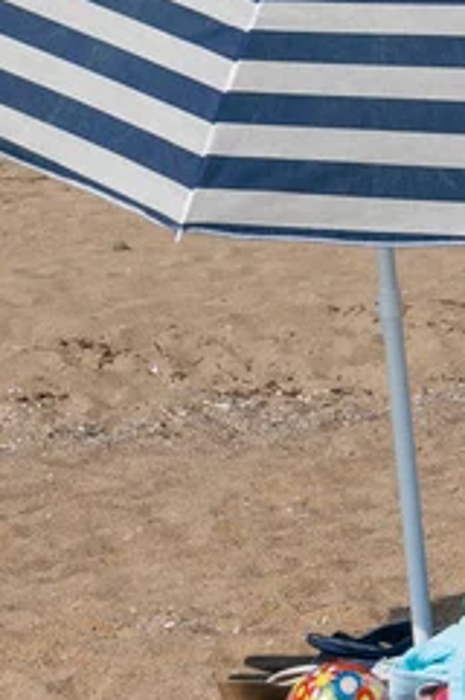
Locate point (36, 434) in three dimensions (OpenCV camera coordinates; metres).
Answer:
(-0.63, 0.27, 8.02)

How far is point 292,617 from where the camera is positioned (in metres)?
6.04

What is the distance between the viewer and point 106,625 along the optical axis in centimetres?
596

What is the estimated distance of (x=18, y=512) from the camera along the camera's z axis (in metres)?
7.06

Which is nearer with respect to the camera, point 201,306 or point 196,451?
point 196,451

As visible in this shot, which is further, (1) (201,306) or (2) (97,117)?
(1) (201,306)

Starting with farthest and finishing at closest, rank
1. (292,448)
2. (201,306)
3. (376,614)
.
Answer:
(201,306) > (292,448) > (376,614)

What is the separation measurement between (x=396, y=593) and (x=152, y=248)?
4.26 meters

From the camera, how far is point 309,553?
21.6 ft

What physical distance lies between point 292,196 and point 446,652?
3.69ft

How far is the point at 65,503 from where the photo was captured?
7.12 metres

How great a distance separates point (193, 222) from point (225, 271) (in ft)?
18.2

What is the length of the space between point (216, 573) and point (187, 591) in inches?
6.9

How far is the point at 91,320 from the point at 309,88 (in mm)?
4794

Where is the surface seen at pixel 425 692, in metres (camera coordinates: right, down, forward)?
(0.39, 0.70, 5.04)

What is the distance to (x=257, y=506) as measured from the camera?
278 inches

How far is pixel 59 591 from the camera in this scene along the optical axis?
6272 mm

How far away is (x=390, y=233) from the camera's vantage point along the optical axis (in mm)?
4348

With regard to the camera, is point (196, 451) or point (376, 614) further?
point (196, 451)

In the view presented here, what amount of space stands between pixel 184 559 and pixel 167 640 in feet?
2.45

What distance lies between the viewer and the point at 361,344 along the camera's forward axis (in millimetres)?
8911

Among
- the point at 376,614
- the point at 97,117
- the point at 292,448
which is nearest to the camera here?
the point at 97,117

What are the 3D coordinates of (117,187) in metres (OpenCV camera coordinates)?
(-0.21, -0.29, 4.45)
